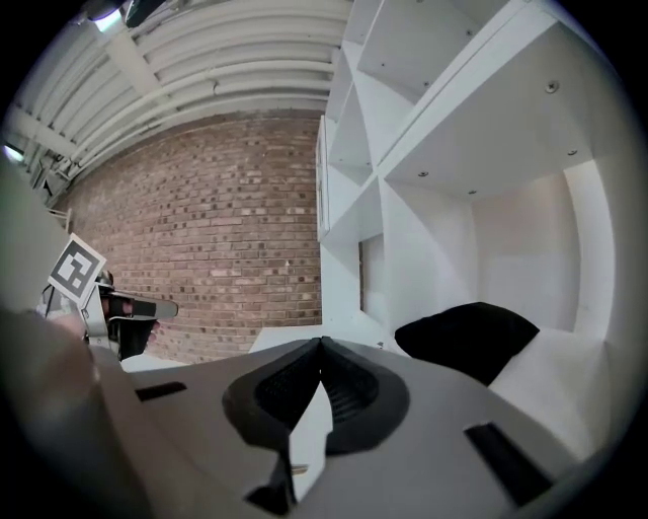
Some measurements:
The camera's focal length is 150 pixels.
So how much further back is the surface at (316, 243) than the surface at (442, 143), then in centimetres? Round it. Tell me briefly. Approximately 89 centimeters.
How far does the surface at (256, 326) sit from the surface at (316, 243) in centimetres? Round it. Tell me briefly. ~68 centimeters
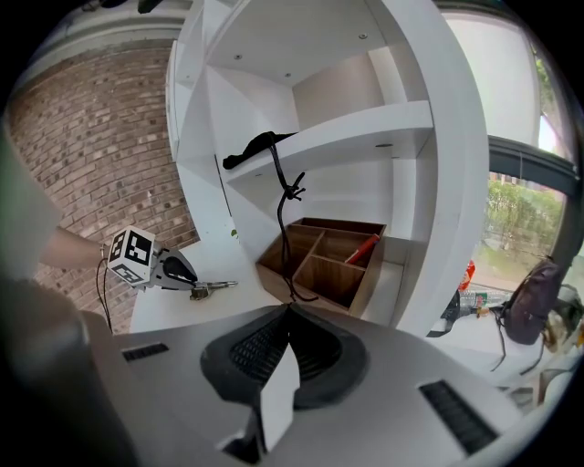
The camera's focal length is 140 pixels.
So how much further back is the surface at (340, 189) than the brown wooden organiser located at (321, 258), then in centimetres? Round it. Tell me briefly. Approximately 20 centimeters.
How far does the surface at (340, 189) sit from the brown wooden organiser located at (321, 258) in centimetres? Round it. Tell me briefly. ~29 centimeters
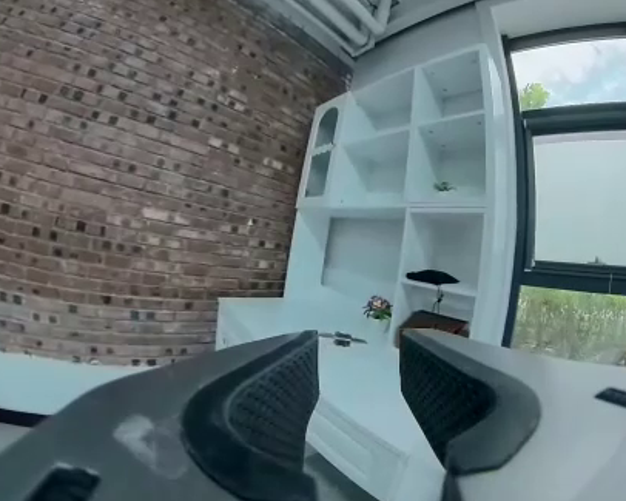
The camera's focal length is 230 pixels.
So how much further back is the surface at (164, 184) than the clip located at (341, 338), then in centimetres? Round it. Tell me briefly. Approximately 19 centimeters.
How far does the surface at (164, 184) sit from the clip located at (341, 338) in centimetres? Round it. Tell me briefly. ~98 centimeters
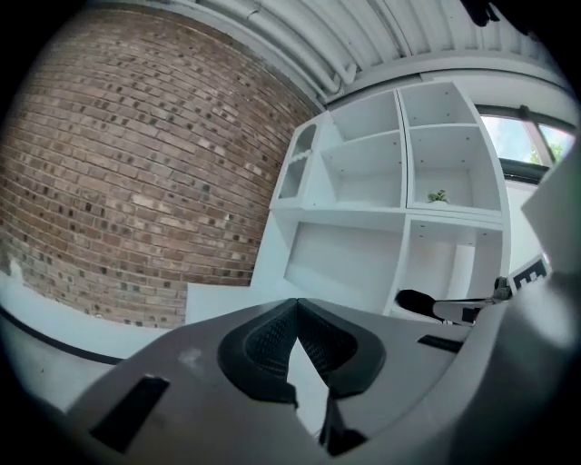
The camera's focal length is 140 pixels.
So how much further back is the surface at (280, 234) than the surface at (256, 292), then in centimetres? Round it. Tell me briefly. Approximately 14 centimeters.
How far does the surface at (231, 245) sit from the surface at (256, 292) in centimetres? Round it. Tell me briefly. ~32 centimeters
